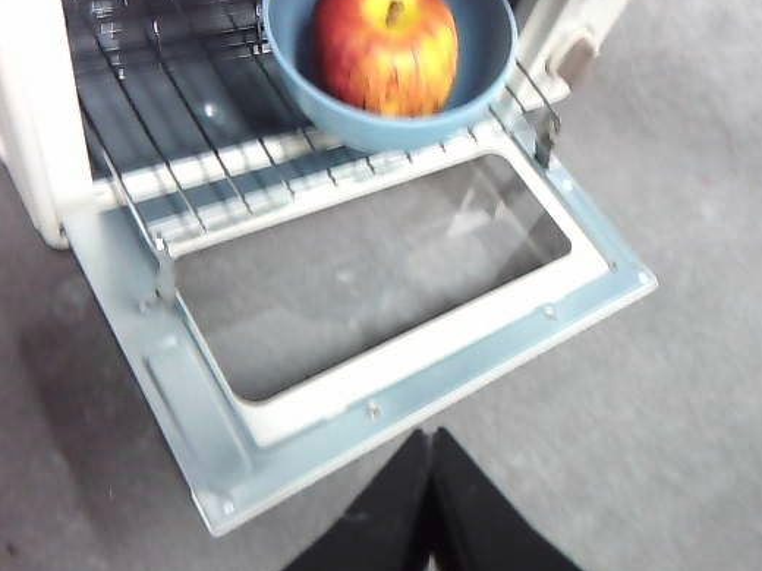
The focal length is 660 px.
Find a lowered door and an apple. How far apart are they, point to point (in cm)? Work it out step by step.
Lowered door: pixel (393, 315), depth ≈ 39.8 cm
Apple: pixel (387, 41), depth ≈ 32.8 cm
Offset across the image ≈ 13.8 cm
Depth offset = 39.8 - 32.8 = 7.0 cm
Straight-line distance = √(offset across the image² + depth offset²) = √(13.8² + 7.0²) = 15.5 cm
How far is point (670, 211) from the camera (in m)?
0.523
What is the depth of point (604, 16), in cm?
43.4
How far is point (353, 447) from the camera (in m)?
0.309
